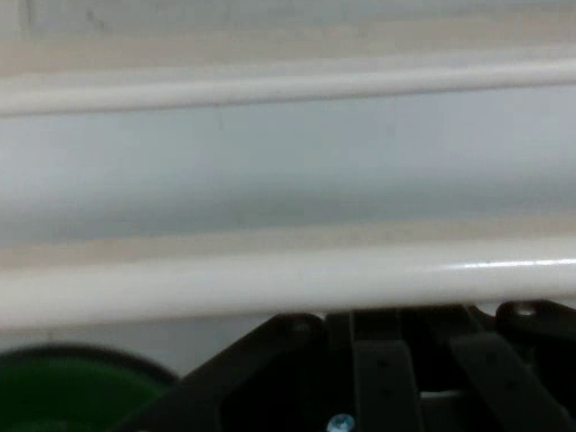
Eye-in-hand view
Prompt: The point at (71, 407) from the point at (169, 410), distance, in centimeters?
Response: The distance is about 12.1 centimetres.

Prompt: Give the depth of the point at (169, 410) relative to the camera. [centimeters]
Response: Maybe 11.4 centimetres.

Prompt: Roughly how far is the point at (527, 396) from the point at (134, 422) in the actual scene, in centimeters?
Response: Just about 6.1 centimetres.

Prompt: Tell me the distance between the camera and the point at (134, 422). [centimeters]
Response: I'd say 11.1 centimetres.

Prompt: How much further away from here is the point at (71, 407) than the point at (255, 351), in centimeters?
Response: Something like 8.8 centimetres.

Prompt: Estimate the camera's range to the point at (77, 415). [centimeters]
Response: The camera is 22.2 centimetres from the point at (77, 415).

